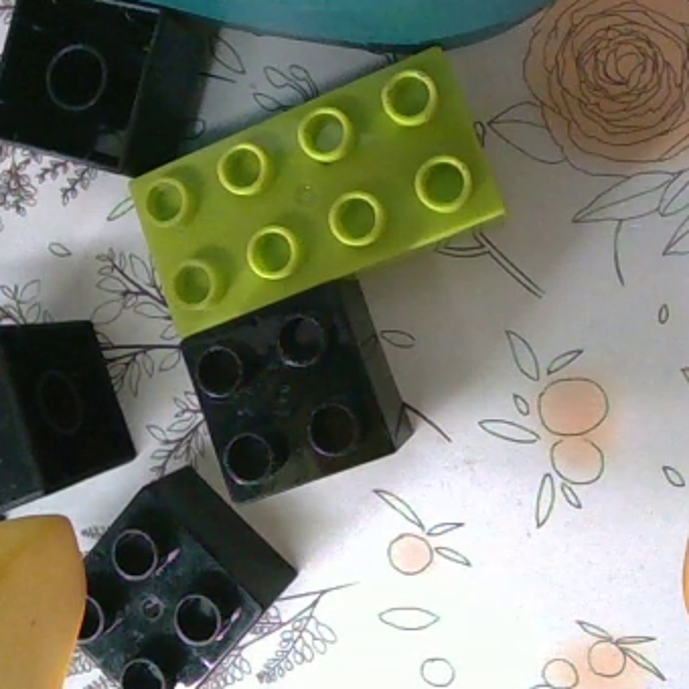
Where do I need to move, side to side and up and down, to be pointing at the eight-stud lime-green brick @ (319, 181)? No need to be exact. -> 11 mm left and 23 mm up should do it.
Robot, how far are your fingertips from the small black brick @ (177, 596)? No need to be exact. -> Roughly 67 mm.
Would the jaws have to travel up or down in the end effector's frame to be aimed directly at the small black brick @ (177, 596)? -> To aim directly at the small black brick @ (177, 596), the end effector must shift, in its own frame, down.
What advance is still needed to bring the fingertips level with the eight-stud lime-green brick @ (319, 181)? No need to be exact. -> 63 mm along the approach axis.
